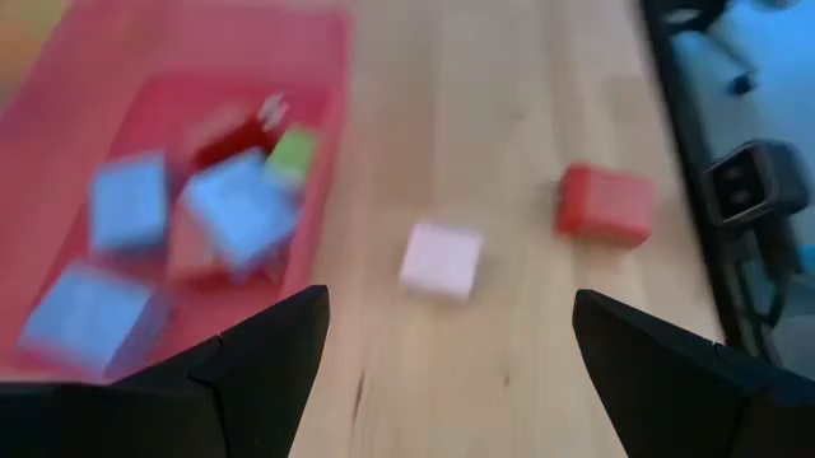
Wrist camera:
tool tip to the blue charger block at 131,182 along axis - 16.2 centimeters
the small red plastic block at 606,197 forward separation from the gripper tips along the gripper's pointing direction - 16.9 centimeters
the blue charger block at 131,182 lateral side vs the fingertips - left
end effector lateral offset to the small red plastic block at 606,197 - 11.9 centimeters right
